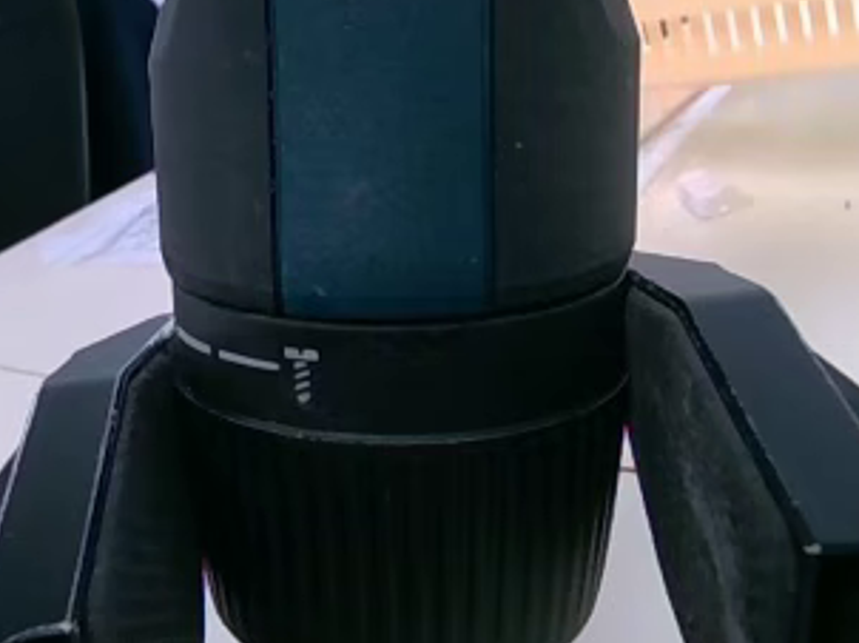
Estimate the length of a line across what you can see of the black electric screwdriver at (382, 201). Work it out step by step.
Actual size ≈ 3.5 cm
Edges: (164, 208), (636, 193)
Size in pixels = √((636 - 164)² + (208 - 193)²) = 472 px
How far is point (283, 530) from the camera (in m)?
0.085
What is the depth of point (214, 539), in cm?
9.1
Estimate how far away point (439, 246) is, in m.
0.076
